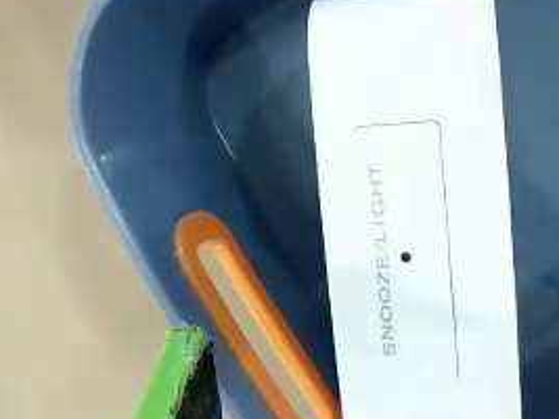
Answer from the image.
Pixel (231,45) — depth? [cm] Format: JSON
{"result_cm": 26.5}
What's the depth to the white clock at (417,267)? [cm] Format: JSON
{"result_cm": 18.1}
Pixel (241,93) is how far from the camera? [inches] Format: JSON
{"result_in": 10.5}
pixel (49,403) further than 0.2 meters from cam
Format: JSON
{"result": true}
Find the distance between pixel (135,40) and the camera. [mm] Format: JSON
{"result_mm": 200}
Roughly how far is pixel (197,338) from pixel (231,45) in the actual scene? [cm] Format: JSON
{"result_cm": 15.0}
